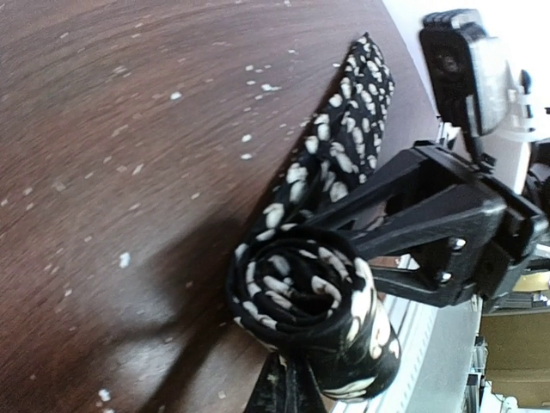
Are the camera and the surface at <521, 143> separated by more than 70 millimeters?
yes
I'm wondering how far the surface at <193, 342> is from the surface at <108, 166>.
75 millimeters
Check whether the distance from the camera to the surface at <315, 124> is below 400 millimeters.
yes
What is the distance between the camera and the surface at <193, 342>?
105 millimeters
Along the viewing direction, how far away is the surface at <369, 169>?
214 millimeters
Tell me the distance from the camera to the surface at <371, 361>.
83 millimeters
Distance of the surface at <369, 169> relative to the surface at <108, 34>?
191 millimeters
